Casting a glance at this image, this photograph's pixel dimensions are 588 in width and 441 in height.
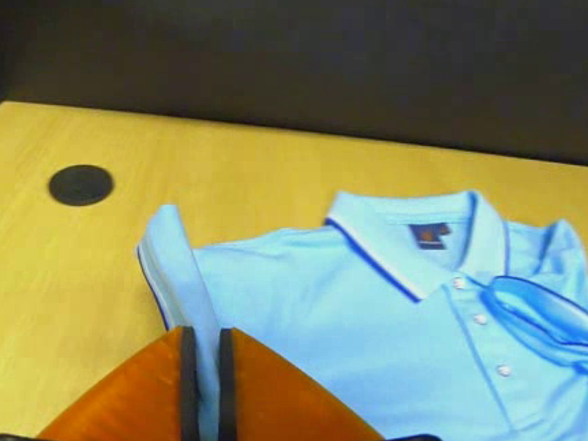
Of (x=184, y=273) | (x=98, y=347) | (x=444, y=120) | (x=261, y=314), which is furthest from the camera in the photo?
(x=444, y=120)

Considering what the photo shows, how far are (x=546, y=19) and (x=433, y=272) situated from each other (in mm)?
326

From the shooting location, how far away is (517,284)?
0.915 ft

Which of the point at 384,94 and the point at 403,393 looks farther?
the point at 384,94

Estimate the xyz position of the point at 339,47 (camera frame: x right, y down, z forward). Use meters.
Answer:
(0.047, -0.177, 0.370)

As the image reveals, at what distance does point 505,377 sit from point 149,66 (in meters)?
0.41

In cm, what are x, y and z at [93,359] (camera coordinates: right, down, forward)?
(-10.1, 8.7, 20.3)

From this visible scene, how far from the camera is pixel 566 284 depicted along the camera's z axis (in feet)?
1.00

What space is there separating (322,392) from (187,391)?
0.04 metres

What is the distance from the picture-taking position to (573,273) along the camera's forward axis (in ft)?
1.02

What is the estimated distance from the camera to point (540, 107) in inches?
17.47

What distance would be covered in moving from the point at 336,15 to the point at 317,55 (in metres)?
0.05

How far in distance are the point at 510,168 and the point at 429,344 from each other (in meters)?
0.31

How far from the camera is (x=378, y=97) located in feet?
1.36

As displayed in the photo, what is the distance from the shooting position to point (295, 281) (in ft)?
0.93

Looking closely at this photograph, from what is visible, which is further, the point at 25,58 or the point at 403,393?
the point at 25,58

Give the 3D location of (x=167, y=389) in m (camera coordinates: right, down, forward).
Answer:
(-0.031, 0.052, 0.104)

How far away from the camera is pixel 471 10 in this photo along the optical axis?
0.35 m

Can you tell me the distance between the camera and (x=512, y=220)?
390mm

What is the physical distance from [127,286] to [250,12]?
272mm

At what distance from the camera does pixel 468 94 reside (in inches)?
16.63

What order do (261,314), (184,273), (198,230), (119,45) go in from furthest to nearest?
1. (119,45)
2. (198,230)
3. (261,314)
4. (184,273)

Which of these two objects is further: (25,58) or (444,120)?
(444,120)
